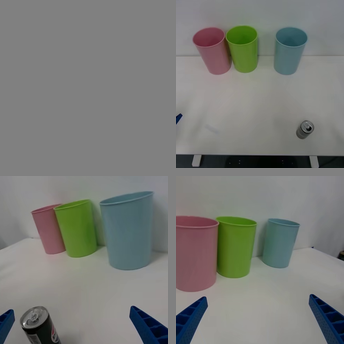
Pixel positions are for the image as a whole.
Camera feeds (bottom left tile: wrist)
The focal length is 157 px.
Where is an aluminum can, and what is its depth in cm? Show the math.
Position in the image: (41, 334)
Edge pixels: (29, 340), (55, 329)
Size in the image = √((55 − 29)² + (340 − 329)²) = 28 px
Physical size ≈ 5.0 cm
Distance = focal length × physical size / size in the image = 157 × 5.0 / 28 = 28.0 cm
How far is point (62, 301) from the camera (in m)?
0.455
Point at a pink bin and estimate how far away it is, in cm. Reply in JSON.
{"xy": [49, 229], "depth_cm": 73.4}
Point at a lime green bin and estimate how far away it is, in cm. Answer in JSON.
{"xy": [76, 228], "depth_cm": 63.5}
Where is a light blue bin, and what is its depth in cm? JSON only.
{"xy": [128, 234], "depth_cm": 46.1}
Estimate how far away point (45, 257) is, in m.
0.793
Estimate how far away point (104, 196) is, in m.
0.626
